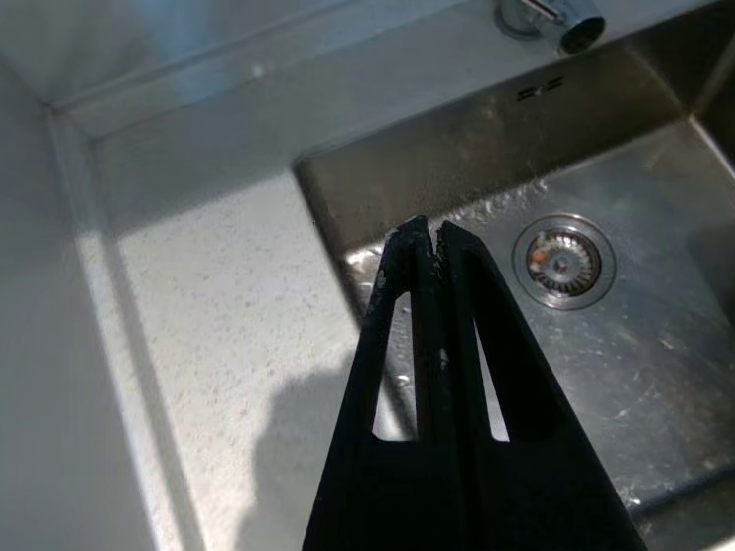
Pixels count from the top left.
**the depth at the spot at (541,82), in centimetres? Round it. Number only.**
60

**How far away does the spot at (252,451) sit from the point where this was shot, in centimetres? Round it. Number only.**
47

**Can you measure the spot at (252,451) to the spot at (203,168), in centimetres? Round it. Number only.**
26

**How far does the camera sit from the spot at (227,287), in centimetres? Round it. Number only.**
53

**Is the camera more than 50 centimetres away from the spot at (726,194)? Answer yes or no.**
Yes

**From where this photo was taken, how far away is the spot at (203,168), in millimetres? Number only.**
584

